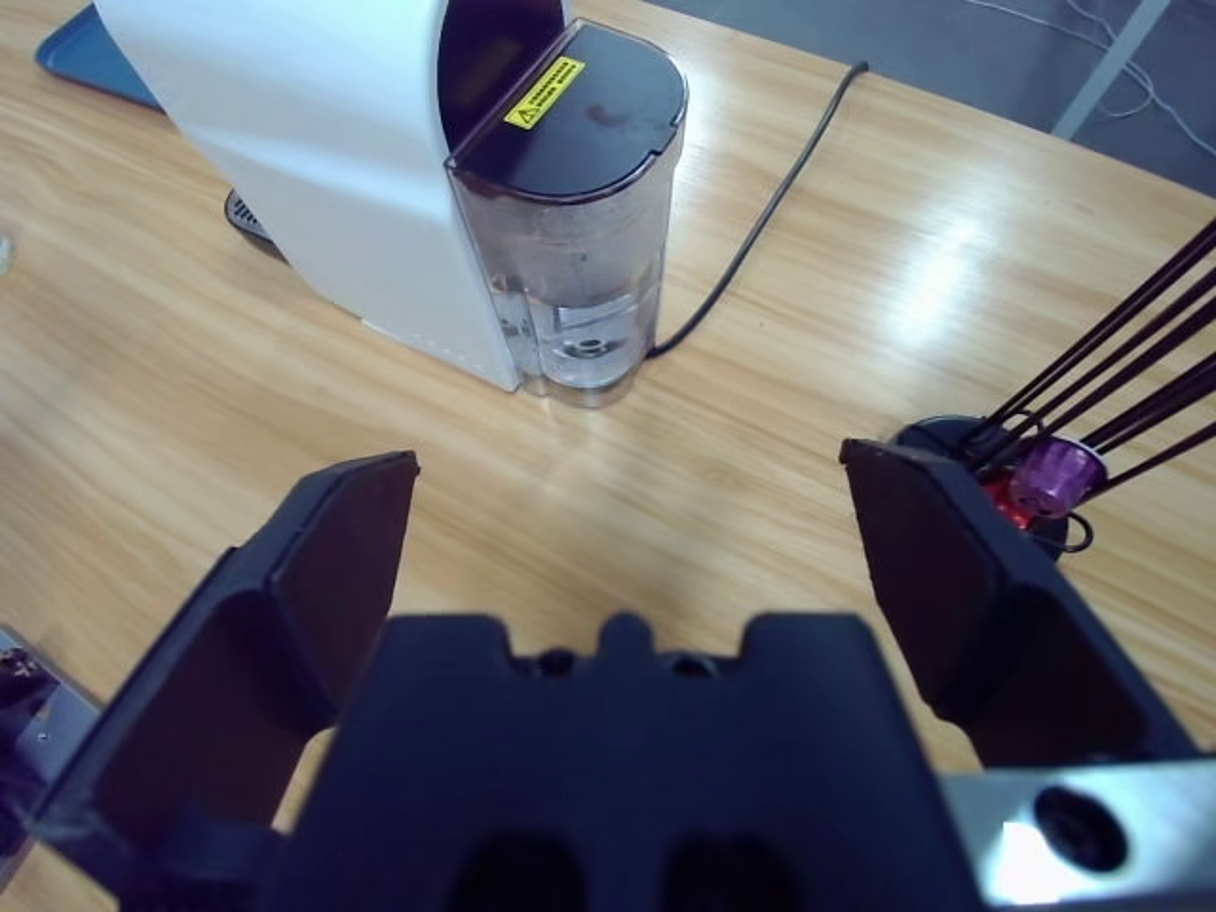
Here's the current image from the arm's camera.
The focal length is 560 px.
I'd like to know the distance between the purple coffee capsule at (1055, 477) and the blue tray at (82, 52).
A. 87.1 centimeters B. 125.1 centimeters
A. 87.1 centimeters
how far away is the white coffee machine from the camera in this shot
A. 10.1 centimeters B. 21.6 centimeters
B. 21.6 centimeters
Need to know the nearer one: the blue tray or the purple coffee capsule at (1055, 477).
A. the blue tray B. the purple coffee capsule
B. the purple coffee capsule
